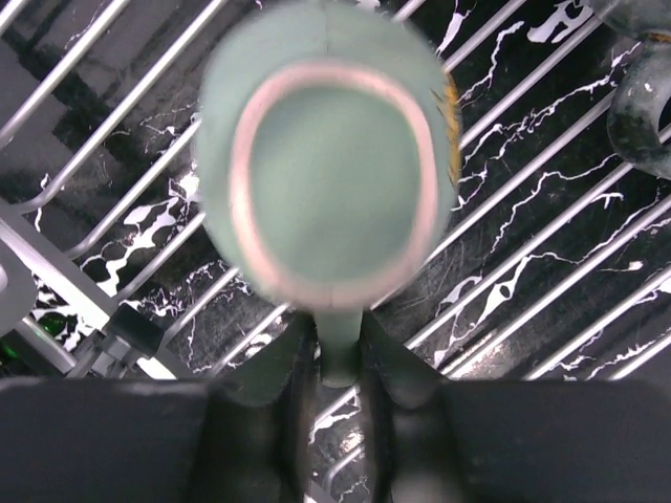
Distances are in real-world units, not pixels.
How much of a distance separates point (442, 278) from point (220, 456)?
0.169m

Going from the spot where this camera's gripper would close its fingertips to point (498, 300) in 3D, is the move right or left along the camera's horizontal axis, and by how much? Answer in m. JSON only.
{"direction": "right", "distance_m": 0.083}

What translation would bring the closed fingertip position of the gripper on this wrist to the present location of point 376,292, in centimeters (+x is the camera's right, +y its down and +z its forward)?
(1.1, -1.1, -5.1)

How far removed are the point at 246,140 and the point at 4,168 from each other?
0.177 meters

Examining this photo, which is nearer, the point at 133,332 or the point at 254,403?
the point at 254,403

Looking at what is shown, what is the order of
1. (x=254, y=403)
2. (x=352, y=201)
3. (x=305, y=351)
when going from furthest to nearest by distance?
(x=305, y=351), (x=352, y=201), (x=254, y=403)

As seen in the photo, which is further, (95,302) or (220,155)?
(95,302)

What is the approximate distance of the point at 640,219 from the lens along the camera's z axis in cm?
19.9

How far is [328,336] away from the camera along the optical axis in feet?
0.397

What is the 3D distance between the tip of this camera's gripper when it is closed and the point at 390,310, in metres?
0.069

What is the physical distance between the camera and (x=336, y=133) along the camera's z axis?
0.282 feet

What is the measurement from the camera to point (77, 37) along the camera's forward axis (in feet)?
0.592

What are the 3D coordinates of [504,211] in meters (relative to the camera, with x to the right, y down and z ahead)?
(0.080, -0.022, 0.199)

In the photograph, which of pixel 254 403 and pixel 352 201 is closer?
pixel 254 403

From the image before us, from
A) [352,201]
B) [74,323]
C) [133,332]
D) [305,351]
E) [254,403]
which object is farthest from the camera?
[74,323]

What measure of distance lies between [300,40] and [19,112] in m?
0.174

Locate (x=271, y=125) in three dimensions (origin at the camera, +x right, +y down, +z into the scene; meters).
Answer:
(-0.015, -0.028, 0.087)

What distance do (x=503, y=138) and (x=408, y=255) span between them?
0.415 ft

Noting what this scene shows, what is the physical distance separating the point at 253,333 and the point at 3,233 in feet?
0.378

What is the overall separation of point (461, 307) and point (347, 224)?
13.9cm

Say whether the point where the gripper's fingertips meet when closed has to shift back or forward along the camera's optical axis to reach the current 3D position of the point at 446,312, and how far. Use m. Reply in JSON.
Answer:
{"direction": "forward", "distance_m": 0.063}

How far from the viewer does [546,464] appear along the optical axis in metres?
0.030

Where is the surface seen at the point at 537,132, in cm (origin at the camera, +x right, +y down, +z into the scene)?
(9.2, -5.8, 19.0)

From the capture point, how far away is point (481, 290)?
209mm

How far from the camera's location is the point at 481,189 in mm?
196

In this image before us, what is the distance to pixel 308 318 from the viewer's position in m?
0.124

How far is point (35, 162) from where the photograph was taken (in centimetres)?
19.4
